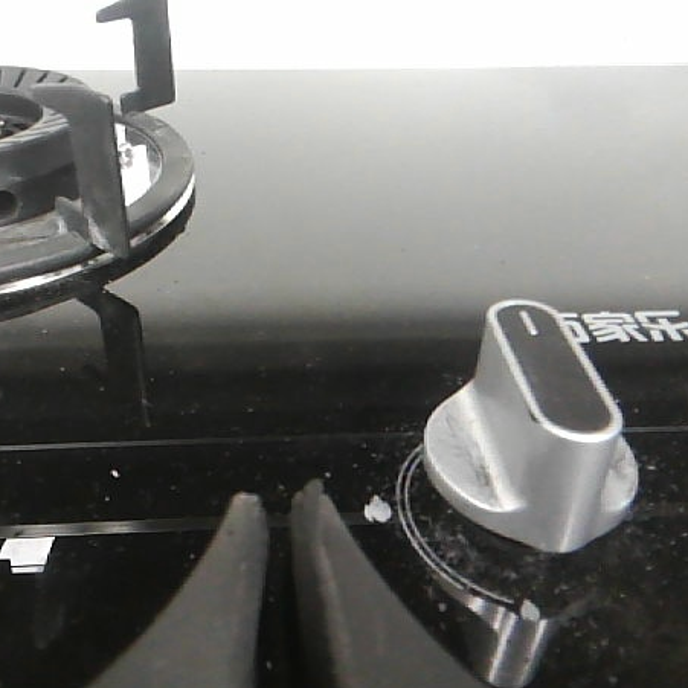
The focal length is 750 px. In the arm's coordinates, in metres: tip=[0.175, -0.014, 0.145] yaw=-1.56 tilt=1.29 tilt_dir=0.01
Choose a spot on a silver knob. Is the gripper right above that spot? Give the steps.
Silver knob: pixel (534, 432)
Going straight down, the gripper lands at: (271, 680)
Gap right in the image ≈ 0.047 m
Gap up in the image ≈ 0.026 m
Image right, in the arm's axes = (cos(yaw), sin(yaw)) = (cos(-1.56), sin(-1.56)) = (0.011, -1.000)
Image up, in the arm's axes = (-sin(yaw), cos(yaw)) = (1.000, 0.011)
Move = gap right × image right + gap up × image up = 0.047 × (0.011, -1.000) + 0.026 × (1.000, 0.011) = (0.027, -0.047) m
New position = tip + move = (0.175, -0.014) + (0.027, -0.047) = (0.202, -0.061) m
Length of the move = √(0.027² + (-0.047)²) = 0.054 m
Lined up (within 0.02 m)? 0.054 ≥ 0.02, so no
